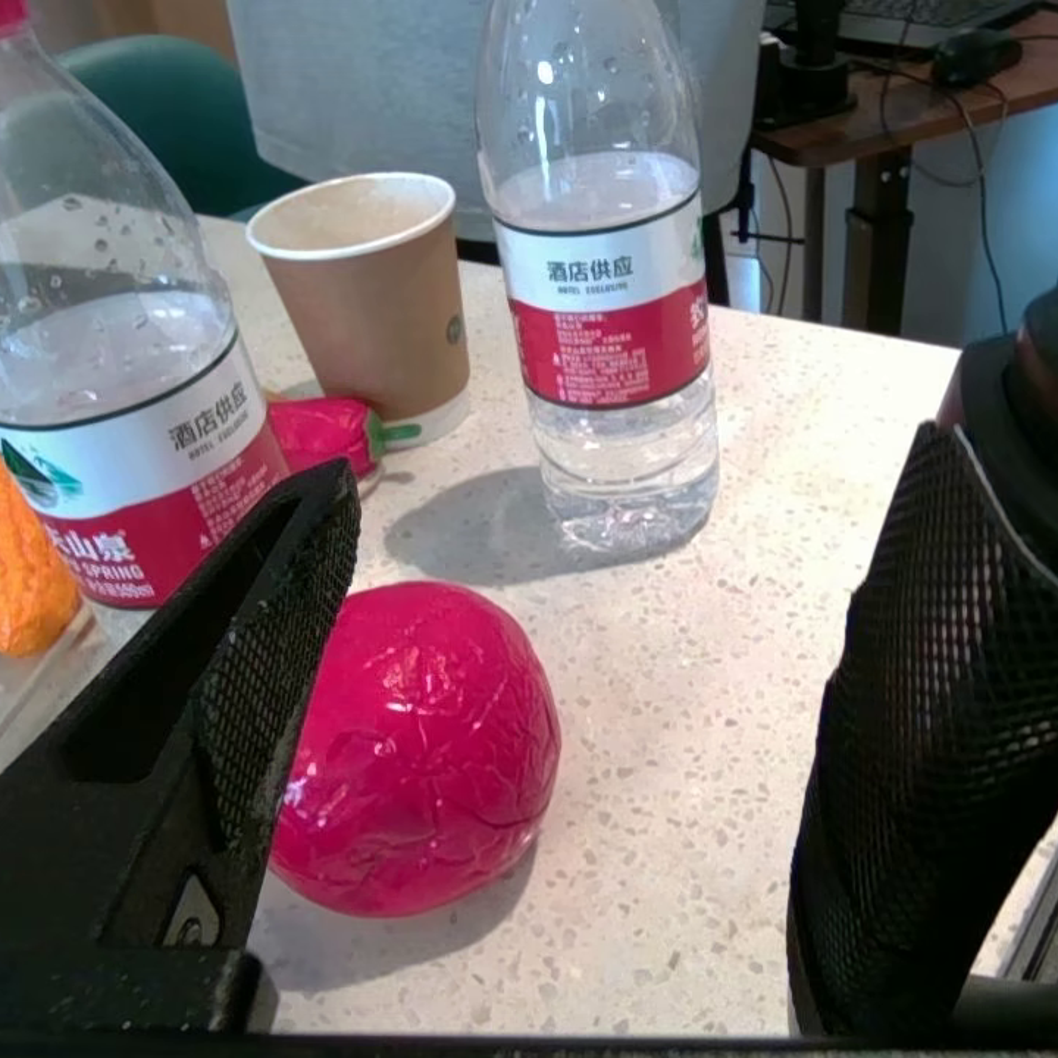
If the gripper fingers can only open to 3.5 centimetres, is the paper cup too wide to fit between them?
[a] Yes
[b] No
a
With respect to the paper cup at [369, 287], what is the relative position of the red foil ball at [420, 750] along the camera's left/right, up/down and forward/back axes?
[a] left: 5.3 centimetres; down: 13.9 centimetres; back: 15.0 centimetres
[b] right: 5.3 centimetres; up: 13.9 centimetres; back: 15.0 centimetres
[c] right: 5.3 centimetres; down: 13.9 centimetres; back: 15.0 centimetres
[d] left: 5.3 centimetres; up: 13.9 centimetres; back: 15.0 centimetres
c
